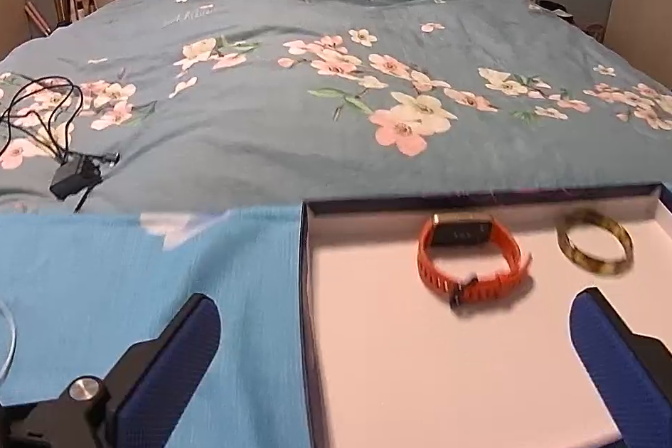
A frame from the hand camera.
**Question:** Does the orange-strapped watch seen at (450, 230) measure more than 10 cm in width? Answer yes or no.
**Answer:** no

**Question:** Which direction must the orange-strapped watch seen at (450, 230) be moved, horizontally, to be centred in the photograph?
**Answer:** left

